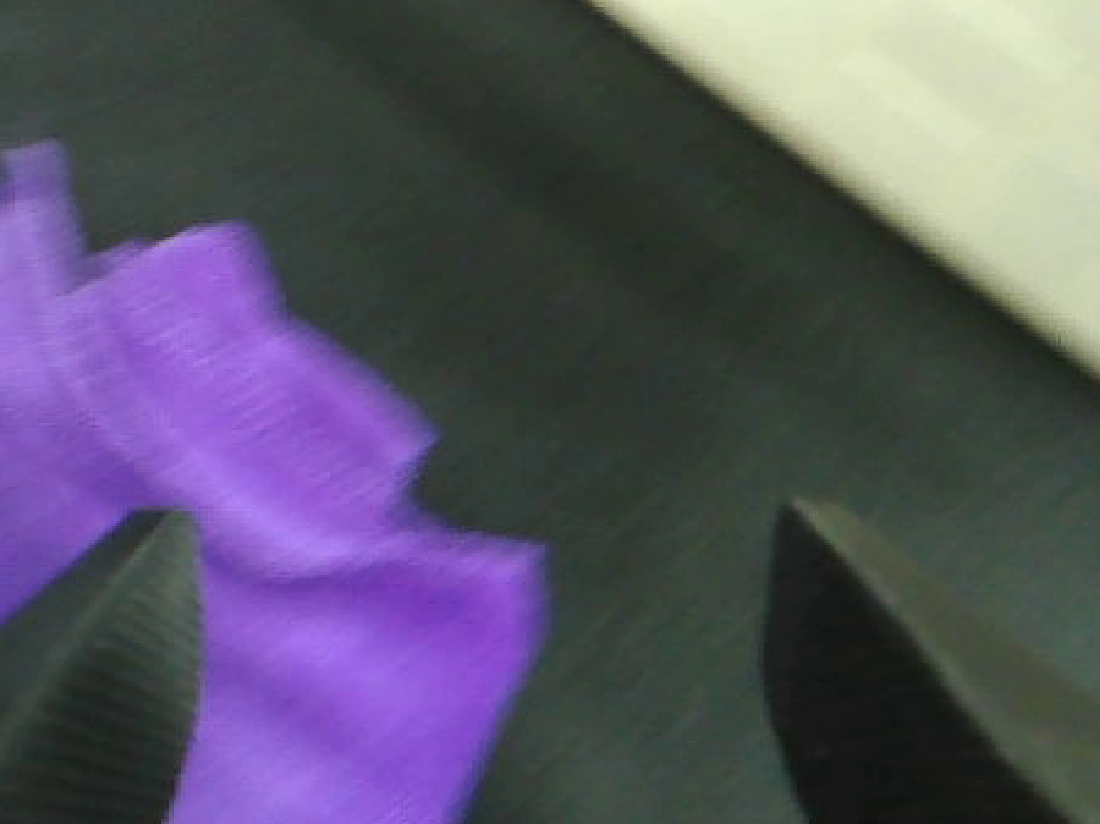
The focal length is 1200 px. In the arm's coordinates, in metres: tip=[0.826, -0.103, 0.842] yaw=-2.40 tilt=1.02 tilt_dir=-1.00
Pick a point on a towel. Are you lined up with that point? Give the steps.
Towel: pixel (243, 478)
Going straight down, the gripper lands at: (304, 813)
Error right in the picture ≈ -0.017 m
Error up in the picture ≈ 0.057 m
Picture right, in the arm's axes = (cos(yaw), sin(yaw)) = (cos(-2.40), sin(-2.40)) = (-0.737, -0.675)
Picture up, in the arm's axes = (-sin(yaw), cos(yaw)) = (0.675, -0.737)
Move = error right × picture right + error up × picture up = -0.017 × (-0.737, -0.675) + 0.057 × (0.675, -0.737) = (0.051, -0.031) m
Goal = tip + move = (0.826, -0.103) + (0.051, -0.031) = (0.877, -0.134) m
Distance to move = √(0.051² + (-0.031)²) = 0.060 m
Lined up (within 0.02 m)? 0.060 ≥ 0.02, so no
